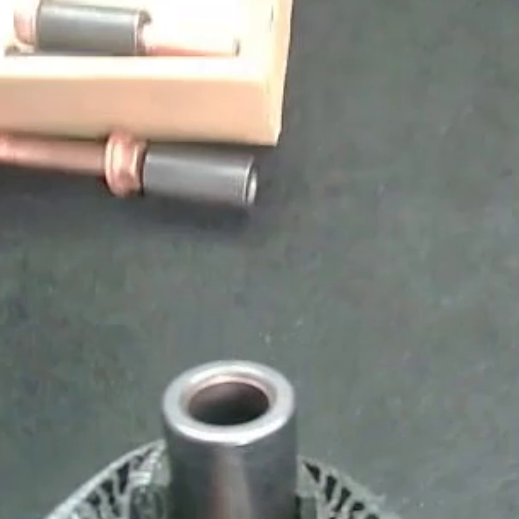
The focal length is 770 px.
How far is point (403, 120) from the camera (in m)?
0.26
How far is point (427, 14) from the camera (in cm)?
26.7
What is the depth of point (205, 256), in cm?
25.7
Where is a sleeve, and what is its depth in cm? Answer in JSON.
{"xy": [229, 472], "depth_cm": 10.9}
